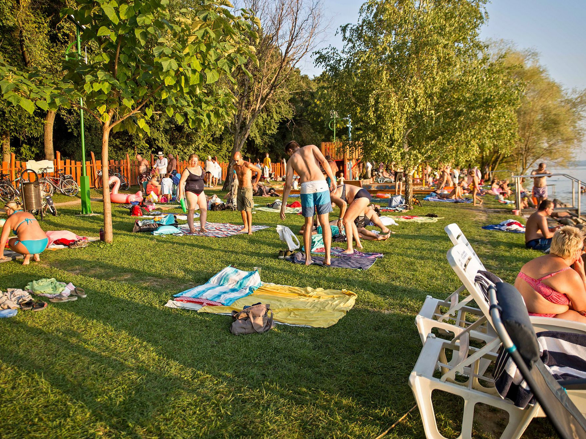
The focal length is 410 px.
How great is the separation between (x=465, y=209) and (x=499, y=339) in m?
15.3

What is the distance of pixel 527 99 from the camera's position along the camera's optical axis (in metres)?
29.6

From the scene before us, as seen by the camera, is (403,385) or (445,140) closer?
(403,385)

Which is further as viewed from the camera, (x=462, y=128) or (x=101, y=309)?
(x=462, y=128)

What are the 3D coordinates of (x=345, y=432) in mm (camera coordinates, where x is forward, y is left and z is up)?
(2612, -338, -1375)

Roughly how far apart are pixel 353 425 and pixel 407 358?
108cm

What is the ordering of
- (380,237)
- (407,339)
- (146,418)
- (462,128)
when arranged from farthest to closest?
1. (462,128)
2. (380,237)
3. (407,339)
4. (146,418)

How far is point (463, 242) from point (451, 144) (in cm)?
1129

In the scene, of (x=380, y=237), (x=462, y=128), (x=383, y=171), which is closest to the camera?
(x=380, y=237)

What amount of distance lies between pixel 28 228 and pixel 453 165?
48.9 feet

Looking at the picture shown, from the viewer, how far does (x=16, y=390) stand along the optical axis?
10.0ft

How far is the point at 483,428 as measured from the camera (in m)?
2.67

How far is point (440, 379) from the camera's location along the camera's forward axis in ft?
8.23

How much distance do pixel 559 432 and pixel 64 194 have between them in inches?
759

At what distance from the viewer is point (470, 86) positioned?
13949 millimetres

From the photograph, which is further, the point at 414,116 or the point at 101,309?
the point at 414,116

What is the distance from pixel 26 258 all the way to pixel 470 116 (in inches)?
525

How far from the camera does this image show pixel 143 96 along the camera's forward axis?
7845 mm

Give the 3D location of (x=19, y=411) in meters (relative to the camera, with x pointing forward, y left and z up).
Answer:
(2.81, 1.88, -1.32)

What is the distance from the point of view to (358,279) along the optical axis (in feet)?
19.3

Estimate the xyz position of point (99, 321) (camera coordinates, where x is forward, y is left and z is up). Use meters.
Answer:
(4.35, 2.07, -1.08)

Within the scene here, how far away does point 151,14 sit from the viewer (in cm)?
646

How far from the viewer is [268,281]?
19.3 feet
